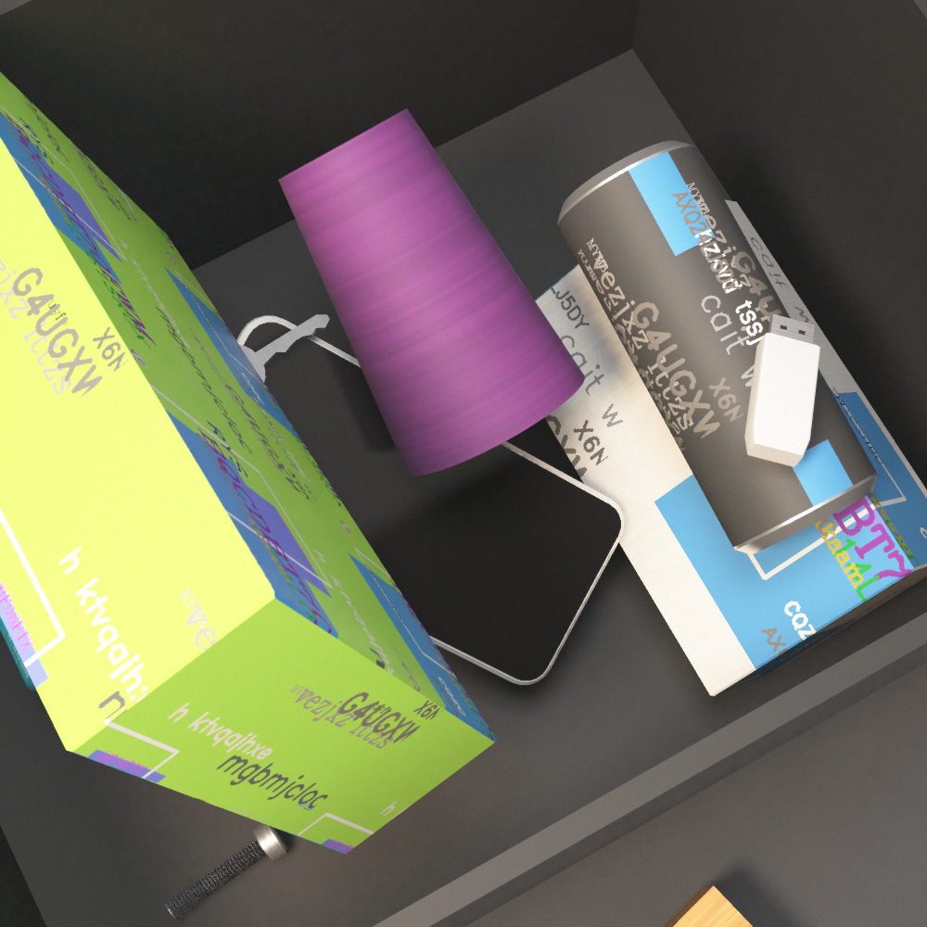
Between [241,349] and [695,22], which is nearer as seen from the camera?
[241,349]

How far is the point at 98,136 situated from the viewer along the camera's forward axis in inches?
22.66

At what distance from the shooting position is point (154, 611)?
0.354 meters

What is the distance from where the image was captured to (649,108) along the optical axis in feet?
2.364

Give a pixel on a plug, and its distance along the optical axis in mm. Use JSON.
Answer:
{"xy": [782, 392], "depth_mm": 510}

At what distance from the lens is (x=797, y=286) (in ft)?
2.252

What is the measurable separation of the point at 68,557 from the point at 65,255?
3.11 inches

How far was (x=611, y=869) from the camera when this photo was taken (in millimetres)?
631

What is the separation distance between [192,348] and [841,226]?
10.68 inches

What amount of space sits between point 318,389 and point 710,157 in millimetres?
232

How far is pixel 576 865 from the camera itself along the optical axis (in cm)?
63.2

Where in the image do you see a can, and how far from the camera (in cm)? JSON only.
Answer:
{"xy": [704, 338], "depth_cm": 52.7}

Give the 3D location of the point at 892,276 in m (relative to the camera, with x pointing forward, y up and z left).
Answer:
(0.596, 0.068, -0.156)

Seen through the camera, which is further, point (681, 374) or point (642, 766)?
point (642, 766)

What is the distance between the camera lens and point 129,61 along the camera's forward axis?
0.545 m

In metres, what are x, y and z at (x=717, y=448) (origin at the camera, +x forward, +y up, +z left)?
(0.531, 0.005, -0.082)

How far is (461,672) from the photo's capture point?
0.651 m

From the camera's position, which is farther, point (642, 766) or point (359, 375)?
point (642, 766)

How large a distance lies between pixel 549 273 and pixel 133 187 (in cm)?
18.2
